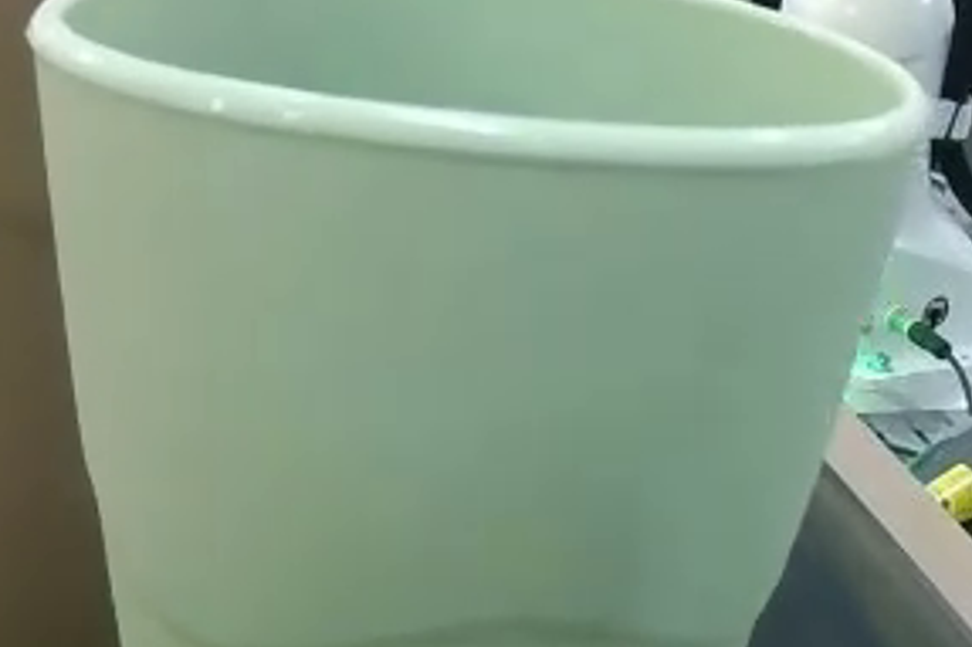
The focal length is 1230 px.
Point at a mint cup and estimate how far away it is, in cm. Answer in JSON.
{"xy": [472, 269], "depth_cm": 8.2}
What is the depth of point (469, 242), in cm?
8.1
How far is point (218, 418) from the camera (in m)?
0.095
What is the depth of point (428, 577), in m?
0.099
